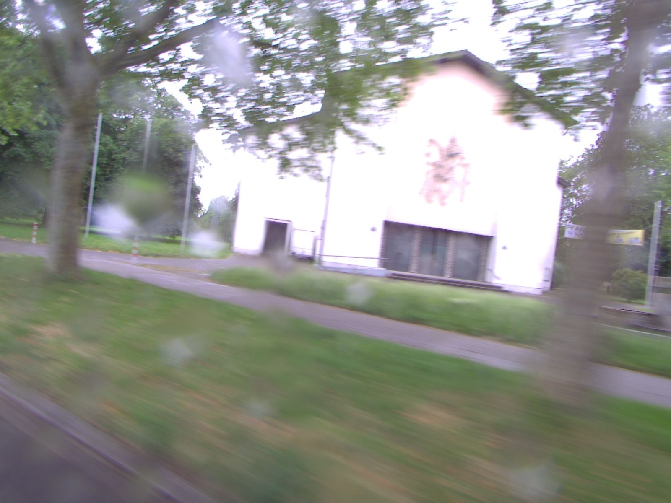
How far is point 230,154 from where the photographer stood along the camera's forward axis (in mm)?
15745

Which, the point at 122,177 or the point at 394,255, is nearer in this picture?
the point at 394,255

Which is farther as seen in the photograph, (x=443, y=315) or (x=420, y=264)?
(x=420, y=264)

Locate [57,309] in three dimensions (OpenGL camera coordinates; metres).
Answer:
(-4.18, -0.83, -6.17)

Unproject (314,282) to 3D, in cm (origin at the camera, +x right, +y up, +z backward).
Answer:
(-62, -88, -1201)

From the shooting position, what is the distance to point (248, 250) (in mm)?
33773

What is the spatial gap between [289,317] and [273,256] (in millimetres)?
25405

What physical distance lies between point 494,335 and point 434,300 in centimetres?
280

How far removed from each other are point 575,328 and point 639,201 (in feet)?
3.70

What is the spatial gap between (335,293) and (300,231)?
19959 millimetres

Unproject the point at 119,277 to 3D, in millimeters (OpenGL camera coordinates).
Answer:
(-5486, -646, -10440)

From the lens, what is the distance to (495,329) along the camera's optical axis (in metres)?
9.06

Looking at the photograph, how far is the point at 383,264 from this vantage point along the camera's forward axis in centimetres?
2703

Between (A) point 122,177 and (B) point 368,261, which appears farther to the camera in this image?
(A) point 122,177

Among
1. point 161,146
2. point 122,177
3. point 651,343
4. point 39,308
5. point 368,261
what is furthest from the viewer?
point 122,177

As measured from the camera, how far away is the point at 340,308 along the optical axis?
10210 mm

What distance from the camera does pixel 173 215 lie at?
33291 millimetres

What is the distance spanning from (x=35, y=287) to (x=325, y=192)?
23.7m

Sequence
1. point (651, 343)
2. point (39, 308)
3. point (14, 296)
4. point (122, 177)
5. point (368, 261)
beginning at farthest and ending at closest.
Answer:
point (122, 177)
point (368, 261)
point (651, 343)
point (14, 296)
point (39, 308)

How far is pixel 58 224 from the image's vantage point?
811 cm

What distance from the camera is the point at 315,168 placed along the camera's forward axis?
42.6 feet

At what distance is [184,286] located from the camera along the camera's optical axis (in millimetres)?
10710

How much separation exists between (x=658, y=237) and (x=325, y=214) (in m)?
39.8
